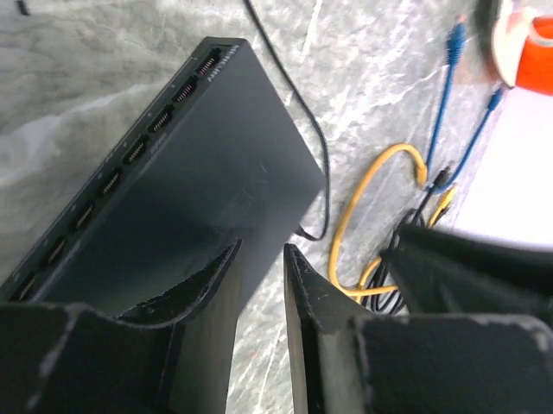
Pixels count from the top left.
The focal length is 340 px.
Which object, the spot at pixel (87, 130) or the spot at pixel (328, 75), has more distance to the camera?
1. the spot at pixel (328, 75) 2. the spot at pixel (87, 130)
Answer: 1
Compute the depth of the spot at pixel (322, 141) in camera coordinates.
1. 22.6 centimetres 2. 43.6 centimetres
Answer: 1
How far is the spot at pixel (171, 220) located from the spot at pixel (87, 130)?
1. 0.9 centimetres 2. 2.0 centimetres 3. 4.3 centimetres
Answer: 3
Is the spot at pixel (227, 31) nearer than 8 centimetres to the camera or not?
1. Yes 2. No
Answer: 2
closest to cam between the spot at pixel (143, 99) and the spot at pixel (289, 15)?
1. the spot at pixel (289, 15) 2. the spot at pixel (143, 99)
Answer: 2
From where this photo was taken, how far away is the spot at pixel (171, 220)?
1. 7.6 centimetres 2. 12.7 centimetres 3. 35.3 centimetres 4. 21.2 centimetres
Answer: 2
